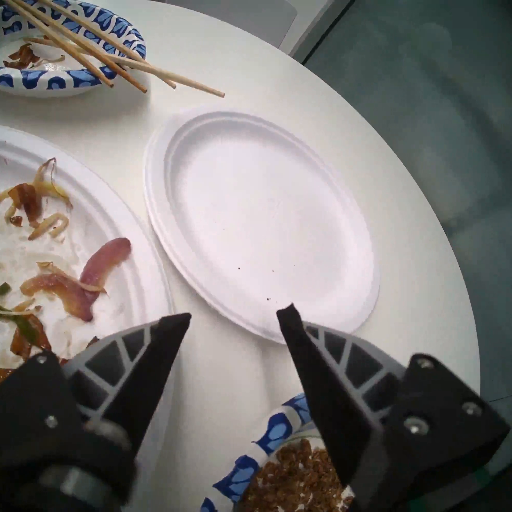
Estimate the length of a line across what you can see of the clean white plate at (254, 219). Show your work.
Real size ≈ 24.8 cm
Edges: (163, 126), (358, 326)
Apparent size = √((358 - 163)² + (326 - 126)²) = 279 px
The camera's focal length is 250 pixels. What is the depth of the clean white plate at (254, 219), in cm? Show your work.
Distance from the camera = focal length × real size / apparent size = 250 × 24.8 / 279 = 22.2 cm
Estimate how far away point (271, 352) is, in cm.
17.9
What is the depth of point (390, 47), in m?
0.67
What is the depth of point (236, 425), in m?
0.14
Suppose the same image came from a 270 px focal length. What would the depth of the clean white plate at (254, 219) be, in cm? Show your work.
Distance from the camera = focal length × real size / apparent size = 270 × 24.8 / 279 = 24.0 cm
